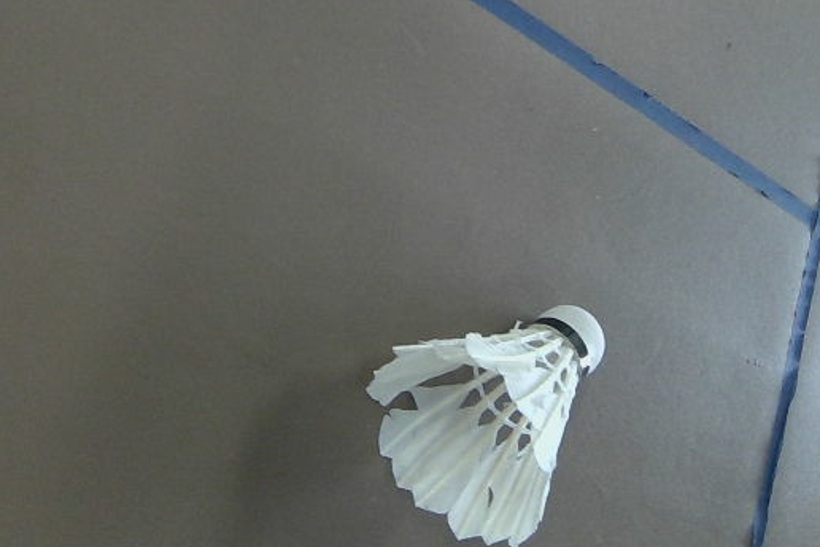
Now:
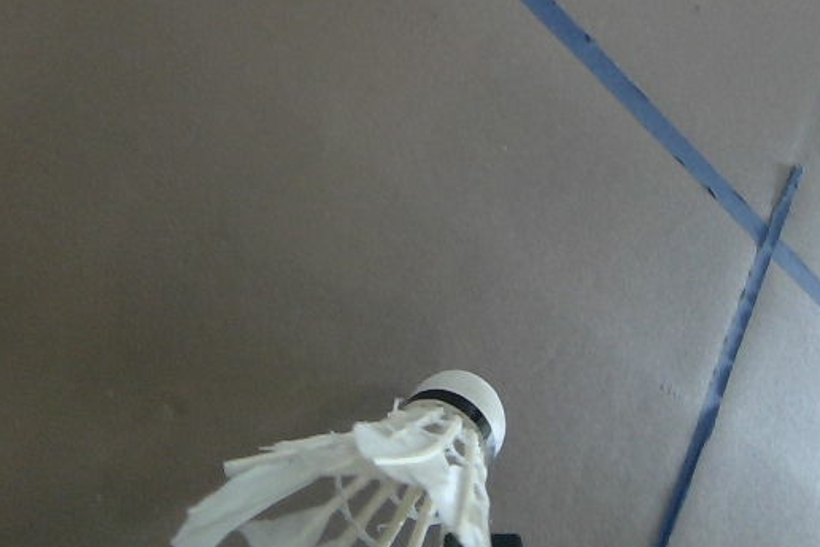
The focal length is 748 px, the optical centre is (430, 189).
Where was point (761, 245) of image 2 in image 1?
[814, 229]
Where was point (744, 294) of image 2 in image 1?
[805, 273]
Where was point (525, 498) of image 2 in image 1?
[654, 465]
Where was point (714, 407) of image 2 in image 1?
[794, 371]
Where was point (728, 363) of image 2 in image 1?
[801, 332]
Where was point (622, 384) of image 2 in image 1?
[715, 364]
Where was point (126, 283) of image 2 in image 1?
[357, 353]
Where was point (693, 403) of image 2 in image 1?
[776, 369]
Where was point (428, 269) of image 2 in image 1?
[555, 302]
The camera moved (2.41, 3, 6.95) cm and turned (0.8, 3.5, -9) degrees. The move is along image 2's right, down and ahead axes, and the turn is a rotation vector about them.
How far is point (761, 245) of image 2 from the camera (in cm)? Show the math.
In image 1: (814, 229)
Lens distortion: small
Corrected for the turn = (814, 229) rotated by (-0.8, -3.5, 9) degrees = (747, 293)
Shift in y = 293 - 245 = 48 px
Pixels from centre = 293 - 189 = 104 px
Depth = (focal length * move down - pixels from centre * move ahead) / shift = (748 * 3 - 104 * 6.95) / 48 = (2244 - 722.8) / 48 = 1521.2 / 48 = 31.7 cm
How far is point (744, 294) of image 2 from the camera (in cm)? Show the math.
In image 1: (805, 273)
Lens distortion: small
Corrected for the turn = (805, 273) rotated by (-0.8, -3.5, 9) degrees = (732, 334)
Shift in y = 334 - 294 = 40 px
Pixels from centre = 334 - 189 = 145 px
Depth = (focal length * move down - pixels from centre * move ahead) / shift = (748 * 3 - 145 * 6.95) / 40 = (2244 - 1007.75) / 40 = 1236.25 / 40 = 30.9 cm
